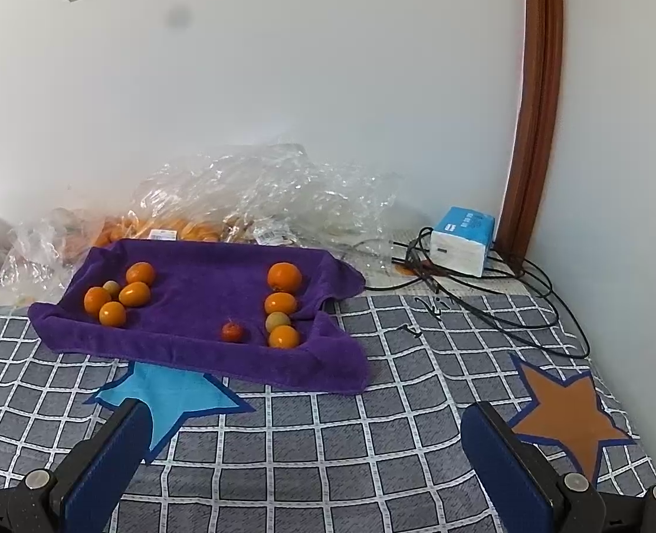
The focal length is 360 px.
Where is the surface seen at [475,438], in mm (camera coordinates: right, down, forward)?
(45, 50, 93)

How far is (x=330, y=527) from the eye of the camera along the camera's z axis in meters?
0.214

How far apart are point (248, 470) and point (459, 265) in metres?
0.422

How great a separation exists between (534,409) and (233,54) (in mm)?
647

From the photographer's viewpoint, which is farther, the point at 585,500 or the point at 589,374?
the point at 589,374

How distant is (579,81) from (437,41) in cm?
25.1

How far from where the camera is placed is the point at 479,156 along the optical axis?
2.048ft

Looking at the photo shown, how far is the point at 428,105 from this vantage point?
577 mm

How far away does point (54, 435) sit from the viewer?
24.4 cm

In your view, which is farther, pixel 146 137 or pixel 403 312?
pixel 146 137

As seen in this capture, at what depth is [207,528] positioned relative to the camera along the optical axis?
202 millimetres

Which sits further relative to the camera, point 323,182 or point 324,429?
point 323,182

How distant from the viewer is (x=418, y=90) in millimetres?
564

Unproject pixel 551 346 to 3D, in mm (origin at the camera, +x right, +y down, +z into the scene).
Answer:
(293, 96, 400)

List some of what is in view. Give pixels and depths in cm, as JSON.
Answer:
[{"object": "small red fruit", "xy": [232, 332], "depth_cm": 37.1}, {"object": "greenish fruit", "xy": [278, 320], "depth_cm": 38.5}, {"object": "blue box", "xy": [462, 242], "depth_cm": 52.0}]

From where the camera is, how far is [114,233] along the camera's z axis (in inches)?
20.97

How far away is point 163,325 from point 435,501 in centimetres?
34.3

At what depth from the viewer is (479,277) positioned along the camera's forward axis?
0.532 meters
